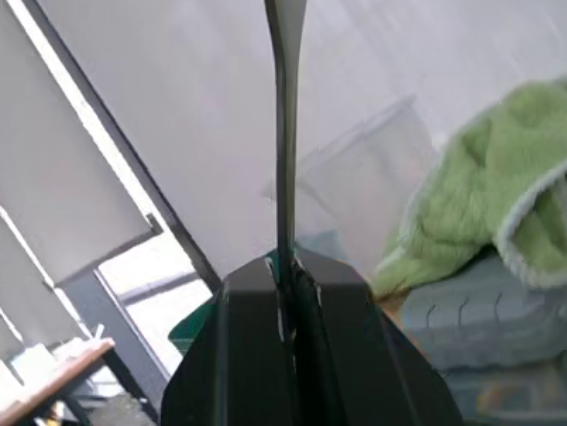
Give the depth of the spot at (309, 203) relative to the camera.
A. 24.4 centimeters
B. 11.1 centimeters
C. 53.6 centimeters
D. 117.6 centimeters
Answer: C
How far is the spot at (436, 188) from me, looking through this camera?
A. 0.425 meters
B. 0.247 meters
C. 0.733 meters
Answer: A
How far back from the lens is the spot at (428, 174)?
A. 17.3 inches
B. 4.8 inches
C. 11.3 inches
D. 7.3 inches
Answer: A
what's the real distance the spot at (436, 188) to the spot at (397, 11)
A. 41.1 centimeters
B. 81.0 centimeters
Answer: A
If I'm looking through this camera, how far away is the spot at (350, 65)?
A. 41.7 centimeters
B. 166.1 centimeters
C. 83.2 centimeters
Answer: C
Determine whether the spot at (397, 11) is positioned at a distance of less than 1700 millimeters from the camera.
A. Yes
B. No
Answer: A
